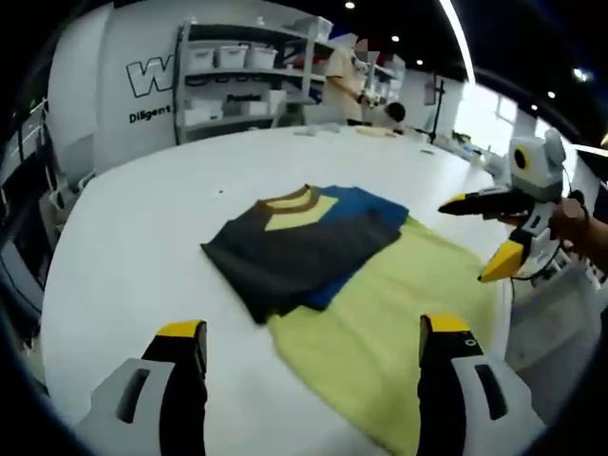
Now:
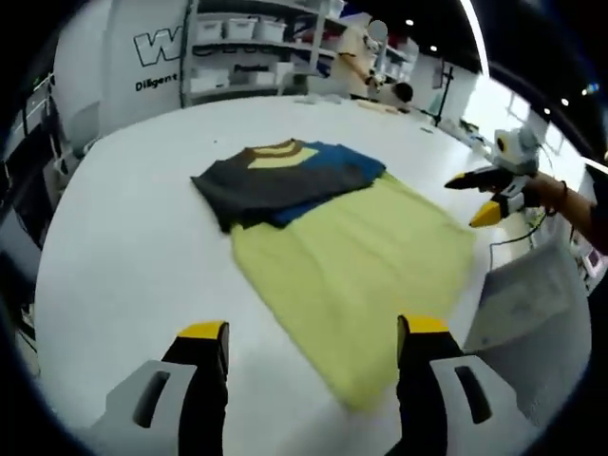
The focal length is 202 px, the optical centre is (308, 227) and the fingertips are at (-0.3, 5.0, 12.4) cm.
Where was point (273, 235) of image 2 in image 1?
[315, 321]
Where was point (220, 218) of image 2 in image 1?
[249, 304]
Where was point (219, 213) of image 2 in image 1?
[248, 299]
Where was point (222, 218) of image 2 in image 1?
[252, 305]
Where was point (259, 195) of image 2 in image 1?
[287, 268]
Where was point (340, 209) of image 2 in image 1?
[375, 274]
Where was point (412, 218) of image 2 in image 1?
[442, 267]
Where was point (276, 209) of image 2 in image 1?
[312, 288]
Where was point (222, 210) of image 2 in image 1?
[250, 295]
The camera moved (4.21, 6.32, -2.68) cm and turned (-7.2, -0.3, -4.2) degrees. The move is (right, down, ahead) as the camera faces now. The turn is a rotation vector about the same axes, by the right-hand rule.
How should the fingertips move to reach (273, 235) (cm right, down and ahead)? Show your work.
In image 1: (315, 321)
Lens distortion: too large to triangulate
Depth ≈ 23.3 cm
Right of the camera = (x - centre x) × depth / focal length = (273 - 308) × 23.3 / 202 = -4.0 cm
Down from the camera = (y - centre y) × depth / focal length = (235 - 227) × 23.3 / 202 = 0.9 cm
Offset = (right, down, depth) - fingertips = (-4.0, 0.9, 23.3) - (-0.3, 5.0, 12.4) = (-3.7, -4.1, 10.9) cm
Would closing now pinch that exact spot? no
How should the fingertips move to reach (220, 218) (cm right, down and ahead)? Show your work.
In image 1: (249, 304)
Lens distortion: too large to triangulate
Depth ≈ 23.0 cm
Right of the camera ≈ -10.7 cm
Down from the camera ≈ -1.2 cm
Offset = (right, down, depth) - fingertips = (-10.7, -1.2, 23.0) - (-0.3, 5.0, 12.4) = (-10.4, -6.2, 10.6) cm
Would closing now pinch that exact spot? no
